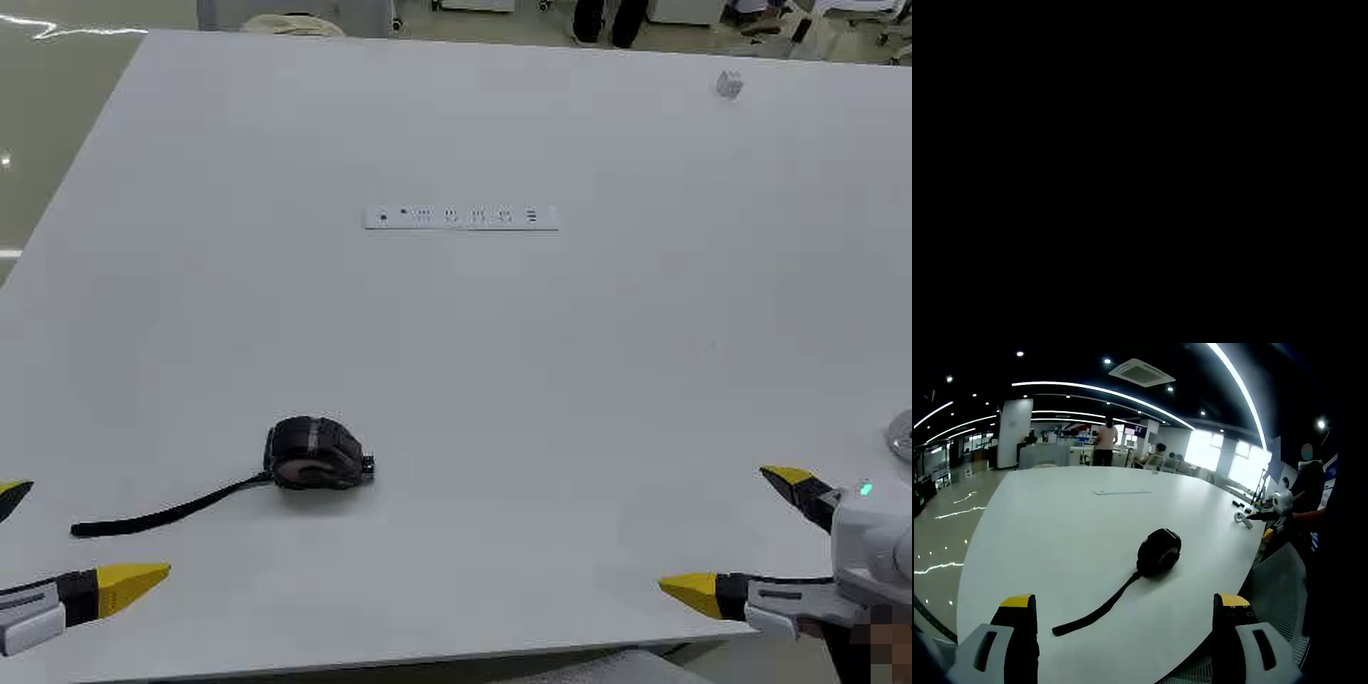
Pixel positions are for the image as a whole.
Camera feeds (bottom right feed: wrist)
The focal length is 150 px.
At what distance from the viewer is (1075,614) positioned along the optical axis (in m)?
0.18

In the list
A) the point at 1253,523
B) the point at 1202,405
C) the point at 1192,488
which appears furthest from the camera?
the point at 1202,405

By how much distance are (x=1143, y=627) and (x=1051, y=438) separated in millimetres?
5852

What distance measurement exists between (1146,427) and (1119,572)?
4.08 m

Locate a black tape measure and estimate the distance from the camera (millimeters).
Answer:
(1159, 550), 249 millimeters

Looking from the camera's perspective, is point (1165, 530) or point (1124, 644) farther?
point (1165, 530)

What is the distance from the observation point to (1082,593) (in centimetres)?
21.8

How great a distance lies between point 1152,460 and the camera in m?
2.80

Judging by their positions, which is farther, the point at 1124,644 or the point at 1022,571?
the point at 1022,571

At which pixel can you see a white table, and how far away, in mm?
(1056, 536), 327 mm

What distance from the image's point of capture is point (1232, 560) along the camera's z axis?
37.1cm

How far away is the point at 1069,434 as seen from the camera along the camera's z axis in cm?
509.1

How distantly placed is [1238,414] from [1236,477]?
7.022 feet

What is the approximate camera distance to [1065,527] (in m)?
0.36

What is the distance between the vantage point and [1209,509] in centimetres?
75.6

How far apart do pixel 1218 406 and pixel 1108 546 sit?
4952 millimetres

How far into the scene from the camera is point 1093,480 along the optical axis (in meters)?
0.77

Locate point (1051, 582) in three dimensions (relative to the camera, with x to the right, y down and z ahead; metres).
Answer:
(-0.138, 0.102, 0.219)

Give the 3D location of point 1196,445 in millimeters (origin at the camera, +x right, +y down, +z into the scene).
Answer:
(2460, -3000, 4925)
